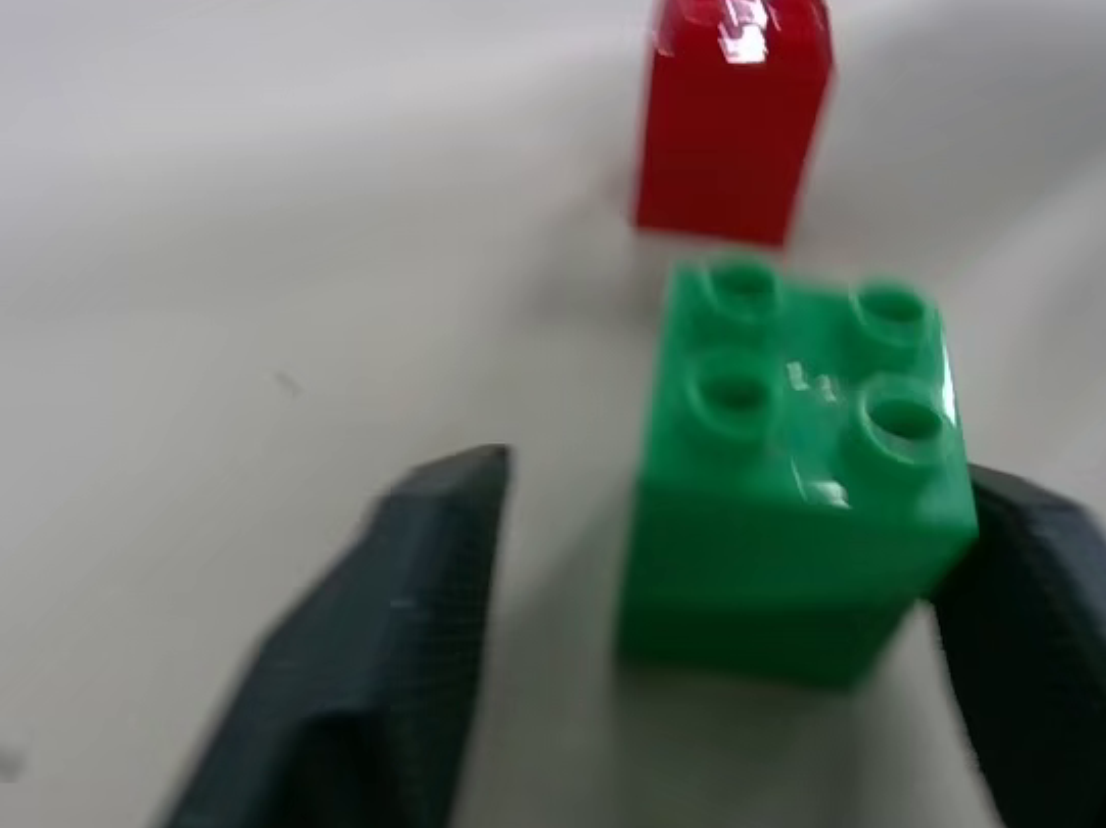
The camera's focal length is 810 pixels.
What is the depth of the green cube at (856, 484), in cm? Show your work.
Real size ≈ 3.3 cm
Edges: (643, 453), (974, 502)
Apparent size = √((974 − 643)² + (502 − 453)²) = 335 px
Distance from the camera = focal length × real size ÷ apparent size = 810 × 3.3 ÷ 335 = 8.0 cm
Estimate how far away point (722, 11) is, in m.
0.140
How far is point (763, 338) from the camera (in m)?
0.092
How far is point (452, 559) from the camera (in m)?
0.077
